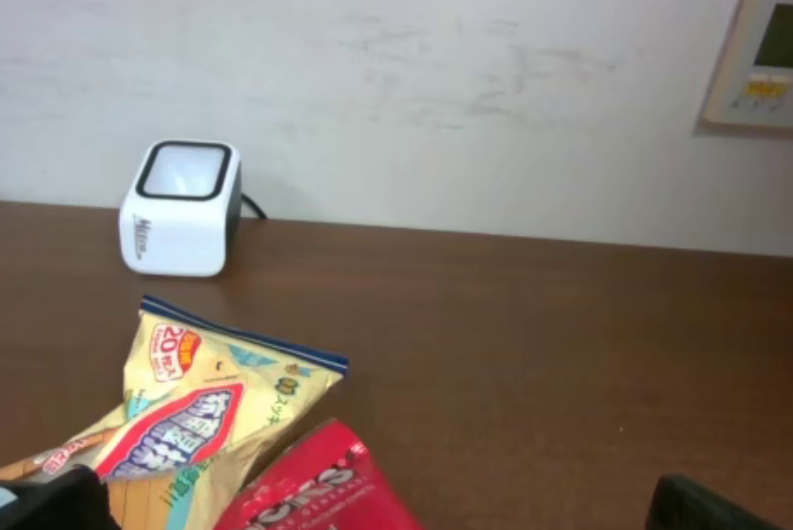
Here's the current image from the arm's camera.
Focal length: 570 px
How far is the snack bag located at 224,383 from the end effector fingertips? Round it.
23 cm
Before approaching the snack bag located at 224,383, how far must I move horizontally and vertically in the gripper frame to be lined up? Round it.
left: 8 cm; down: 10 cm
